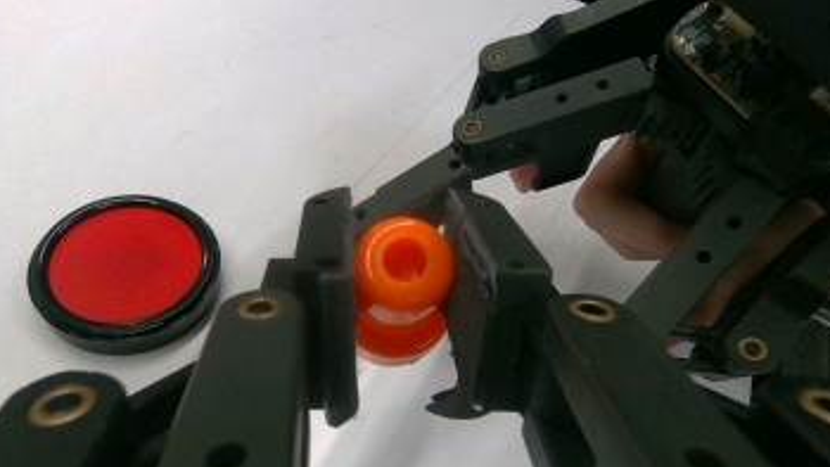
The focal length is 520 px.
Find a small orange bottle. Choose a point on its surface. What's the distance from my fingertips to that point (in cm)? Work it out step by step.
Where the fingertips would meet: pixel (385, 259), depth ≈ 10.8 cm
Small orange bottle: pixel (401, 250), depth ≈ 10.6 cm
Forward = object depth - fingertip depth = 10.6 - 10.8 = -0.2 cm
Right of the fingertips ≈ 0.3 cm
Down from the fingertips ≈ -0.2 cm
Distance = sqrt(forward^2 + right^2 + down^2) = sqrt((-0.2)^2 + 0.3^2 + (-0.2)^2) = 0.4 cm
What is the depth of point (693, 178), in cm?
13.5
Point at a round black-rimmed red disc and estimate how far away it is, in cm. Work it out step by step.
Pixel: (124, 269)
Edges: (29, 274), (219, 274)
Size in the image = 219 - 29 = 190 px
True size ≈ 6.7 cm
Depth = focal length * true size / size in the image = 520 * 6.7 / 190 = 18.3 cm
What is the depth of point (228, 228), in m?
0.227
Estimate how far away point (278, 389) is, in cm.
6.4
